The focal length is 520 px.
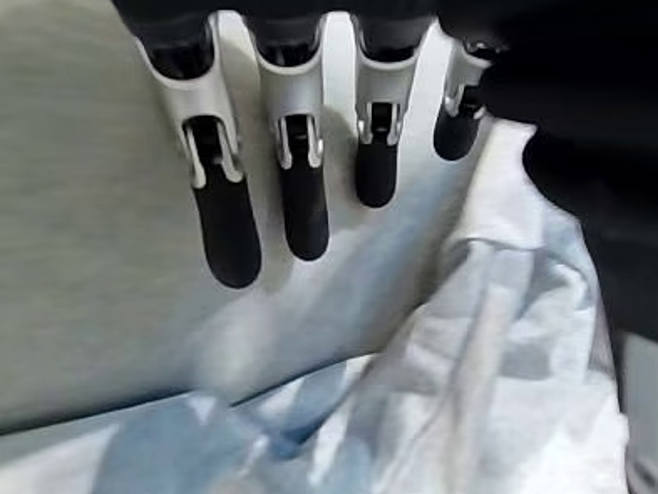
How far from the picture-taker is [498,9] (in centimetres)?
5.8

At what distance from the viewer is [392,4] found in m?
0.075

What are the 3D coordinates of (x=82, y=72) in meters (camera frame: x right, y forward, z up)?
(-0.044, 0.100, 0.031)

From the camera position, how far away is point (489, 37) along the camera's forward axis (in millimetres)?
63

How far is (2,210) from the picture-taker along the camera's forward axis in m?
0.105

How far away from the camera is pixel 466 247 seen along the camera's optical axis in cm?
19.7

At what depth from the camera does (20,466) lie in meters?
0.130

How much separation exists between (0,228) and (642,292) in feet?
0.363

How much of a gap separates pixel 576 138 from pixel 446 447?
13.7 centimetres

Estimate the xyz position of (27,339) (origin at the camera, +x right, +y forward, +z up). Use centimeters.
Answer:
(-6.7, 12.2, -2.1)

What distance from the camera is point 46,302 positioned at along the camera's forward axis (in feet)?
0.393

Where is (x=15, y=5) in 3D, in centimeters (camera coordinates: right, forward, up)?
(-5.0, 9.2, 3.9)

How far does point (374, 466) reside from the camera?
0.542 feet

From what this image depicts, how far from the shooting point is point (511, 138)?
0.194 metres

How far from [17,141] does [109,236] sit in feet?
0.093
